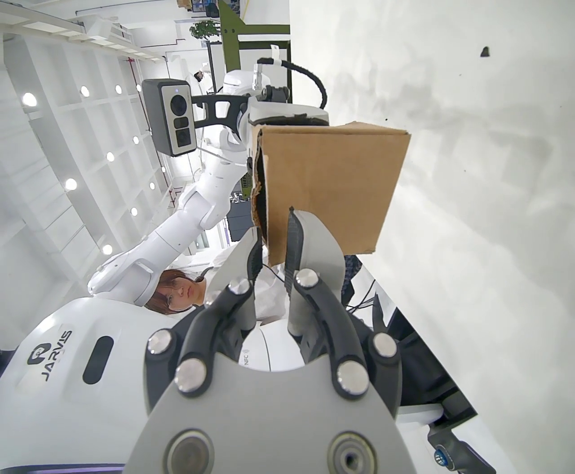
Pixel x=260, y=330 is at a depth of 0.435 metres.
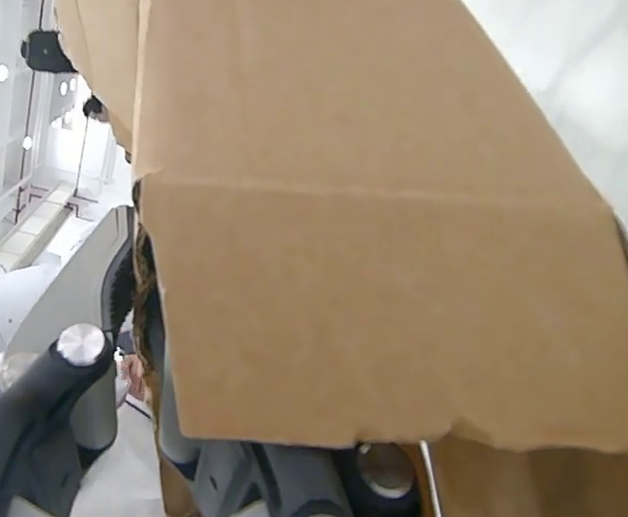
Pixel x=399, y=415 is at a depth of 0.070 metres.
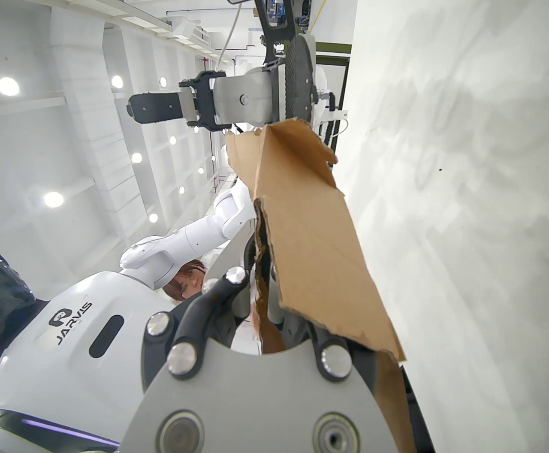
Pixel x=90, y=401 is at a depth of 0.249 metres.
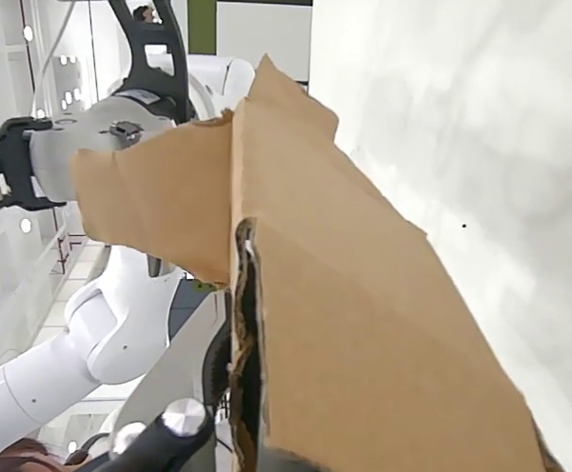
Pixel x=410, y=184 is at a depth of 0.360 metres.
